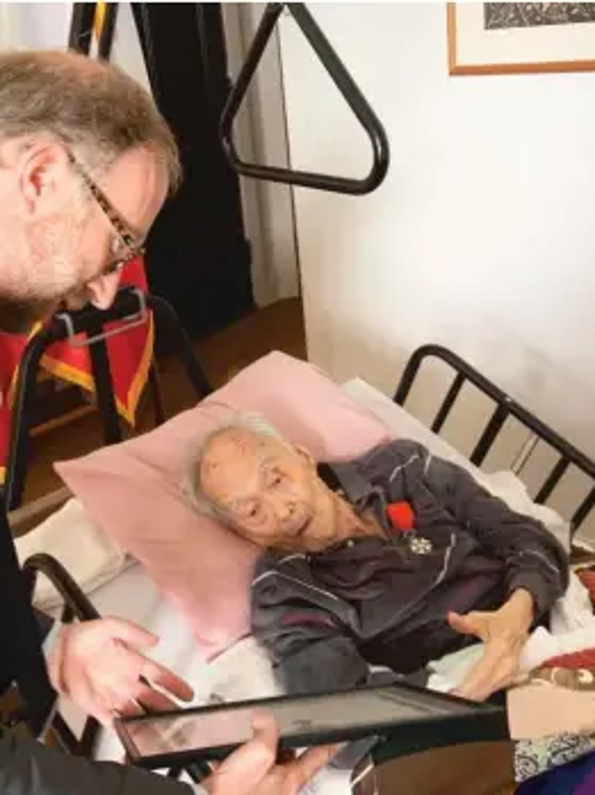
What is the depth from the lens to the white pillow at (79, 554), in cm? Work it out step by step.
Edges: (33, 602), (115, 541)
Physical size parallel to the image plane ~ 18.3 cm
Size in the image = sqrt((115 - 33)**2 + (602 - 541)**2) = 102 px
Focal length ~ 1030 px
Distance = focal length * physical size / size in the image = 1030 * 18.3 / 102 = 184.8 cm
